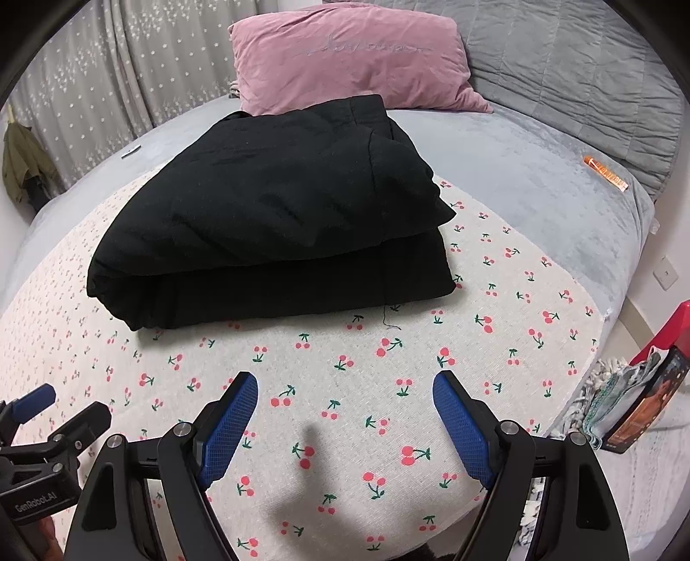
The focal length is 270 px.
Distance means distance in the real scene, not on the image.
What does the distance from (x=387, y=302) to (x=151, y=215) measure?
0.607 feet

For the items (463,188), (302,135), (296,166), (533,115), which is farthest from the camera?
(533,115)

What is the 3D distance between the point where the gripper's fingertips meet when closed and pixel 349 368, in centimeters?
5.0

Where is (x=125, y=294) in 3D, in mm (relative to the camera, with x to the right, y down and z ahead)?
(-175, -5, 156)

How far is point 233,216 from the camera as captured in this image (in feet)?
0.47

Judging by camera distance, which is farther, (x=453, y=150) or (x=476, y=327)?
(x=453, y=150)

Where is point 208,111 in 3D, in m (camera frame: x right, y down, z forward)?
(-0.581, -0.801, 0.790)

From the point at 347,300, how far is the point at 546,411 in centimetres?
17.6

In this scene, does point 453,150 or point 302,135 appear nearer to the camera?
point 302,135

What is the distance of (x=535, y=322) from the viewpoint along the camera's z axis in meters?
0.18

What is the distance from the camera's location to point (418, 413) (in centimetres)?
15.5

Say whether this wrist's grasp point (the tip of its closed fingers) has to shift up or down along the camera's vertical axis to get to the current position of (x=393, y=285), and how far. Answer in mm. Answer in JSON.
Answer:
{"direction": "up", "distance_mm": 48}

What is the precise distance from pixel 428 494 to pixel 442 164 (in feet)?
1.24

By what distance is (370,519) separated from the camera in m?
0.12

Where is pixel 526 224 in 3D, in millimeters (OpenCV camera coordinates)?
(214, -91, 250)

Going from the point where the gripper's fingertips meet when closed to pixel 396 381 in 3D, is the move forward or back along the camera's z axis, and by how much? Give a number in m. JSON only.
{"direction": "forward", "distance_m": 0.041}

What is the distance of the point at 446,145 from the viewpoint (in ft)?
1.18

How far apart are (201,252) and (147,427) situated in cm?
15.0

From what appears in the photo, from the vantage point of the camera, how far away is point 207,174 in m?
0.17

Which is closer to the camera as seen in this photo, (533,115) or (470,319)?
(470,319)

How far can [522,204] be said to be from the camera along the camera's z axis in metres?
0.27

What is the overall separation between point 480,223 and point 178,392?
33.1 centimetres

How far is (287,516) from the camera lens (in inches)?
4.70

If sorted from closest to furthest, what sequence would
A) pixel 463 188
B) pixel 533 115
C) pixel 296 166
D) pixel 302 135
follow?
pixel 296 166
pixel 302 135
pixel 463 188
pixel 533 115

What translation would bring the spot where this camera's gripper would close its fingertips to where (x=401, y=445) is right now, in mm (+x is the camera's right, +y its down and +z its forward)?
(34, 53, 15)

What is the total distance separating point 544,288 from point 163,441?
0.29 metres

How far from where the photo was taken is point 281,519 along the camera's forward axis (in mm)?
118
